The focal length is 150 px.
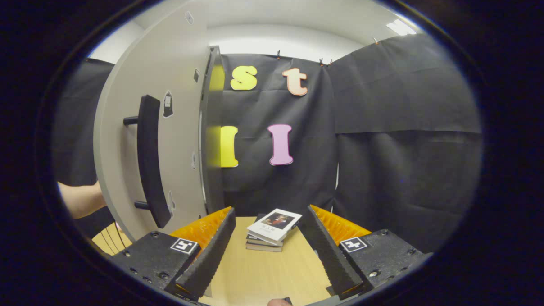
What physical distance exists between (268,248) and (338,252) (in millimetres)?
595

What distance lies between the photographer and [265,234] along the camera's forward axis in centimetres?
51.1

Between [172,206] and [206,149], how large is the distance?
0.245 metres

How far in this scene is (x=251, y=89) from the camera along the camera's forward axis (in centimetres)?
101.4

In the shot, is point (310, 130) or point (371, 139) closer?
point (371, 139)

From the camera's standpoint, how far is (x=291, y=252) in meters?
0.501

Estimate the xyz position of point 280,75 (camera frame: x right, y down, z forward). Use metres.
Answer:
(0.078, -0.727, 1.045)

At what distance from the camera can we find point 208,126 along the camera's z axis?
1.364ft

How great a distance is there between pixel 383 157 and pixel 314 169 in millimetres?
514

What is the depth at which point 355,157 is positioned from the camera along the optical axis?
0.872 metres

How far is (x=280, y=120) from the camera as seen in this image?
103.8cm

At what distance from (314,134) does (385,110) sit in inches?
22.55

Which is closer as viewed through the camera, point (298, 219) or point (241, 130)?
point (298, 219)

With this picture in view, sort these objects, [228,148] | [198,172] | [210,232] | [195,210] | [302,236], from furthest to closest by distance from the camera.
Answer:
1. [228,148]
2. [302,236]
3. [198,172]
4. [195,210]
5. [210,232]

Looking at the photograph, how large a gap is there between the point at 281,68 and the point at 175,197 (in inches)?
49.86

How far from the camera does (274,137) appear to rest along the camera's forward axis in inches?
39.59

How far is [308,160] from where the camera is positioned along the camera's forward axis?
103.4 centimetres

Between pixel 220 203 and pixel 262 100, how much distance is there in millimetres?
848

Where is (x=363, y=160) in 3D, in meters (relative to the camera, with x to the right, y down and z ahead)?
(0.591, 0.055, 0.802)

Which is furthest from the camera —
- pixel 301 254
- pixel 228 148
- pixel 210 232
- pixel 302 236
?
pixel 228 148

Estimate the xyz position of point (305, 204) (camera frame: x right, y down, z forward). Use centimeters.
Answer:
(25.5, 43.8, 101.5)

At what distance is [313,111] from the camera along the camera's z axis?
3.505 ft

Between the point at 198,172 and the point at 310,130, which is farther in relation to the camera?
the point at 310,130
